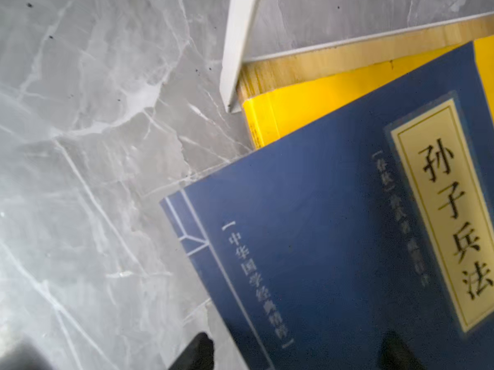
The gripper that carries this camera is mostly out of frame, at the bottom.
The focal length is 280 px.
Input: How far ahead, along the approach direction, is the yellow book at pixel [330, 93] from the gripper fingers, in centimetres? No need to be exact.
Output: Close to 6 cm.
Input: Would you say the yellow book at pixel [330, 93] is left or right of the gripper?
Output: From what I can see, right.
